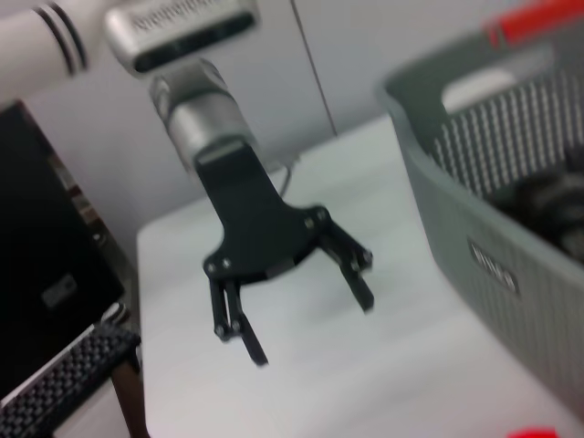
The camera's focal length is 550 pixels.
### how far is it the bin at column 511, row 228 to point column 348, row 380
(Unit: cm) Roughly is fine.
That's roughly 21 cm.

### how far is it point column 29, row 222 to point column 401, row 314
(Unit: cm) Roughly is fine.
That's roughly 51 cm.

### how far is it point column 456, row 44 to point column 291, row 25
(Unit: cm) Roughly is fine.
That's roughly 36 cm.

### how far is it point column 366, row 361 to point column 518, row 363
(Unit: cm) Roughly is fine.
That's roughly 12 cm.

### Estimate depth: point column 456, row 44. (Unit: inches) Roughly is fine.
Estimated at 19 in.

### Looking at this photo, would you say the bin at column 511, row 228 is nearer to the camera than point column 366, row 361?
yes

